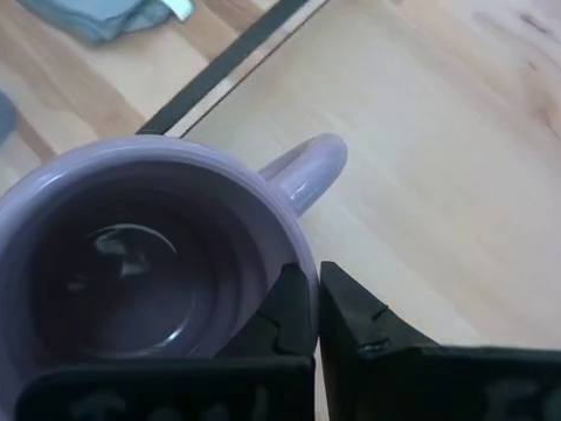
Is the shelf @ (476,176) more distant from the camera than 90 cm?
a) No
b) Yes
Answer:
a
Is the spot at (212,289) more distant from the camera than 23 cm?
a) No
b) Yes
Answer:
a
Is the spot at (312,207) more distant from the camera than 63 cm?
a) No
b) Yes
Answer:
a
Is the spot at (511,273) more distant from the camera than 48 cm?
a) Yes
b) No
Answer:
b
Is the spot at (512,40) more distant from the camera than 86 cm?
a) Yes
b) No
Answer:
b
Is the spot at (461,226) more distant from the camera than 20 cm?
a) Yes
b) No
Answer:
a
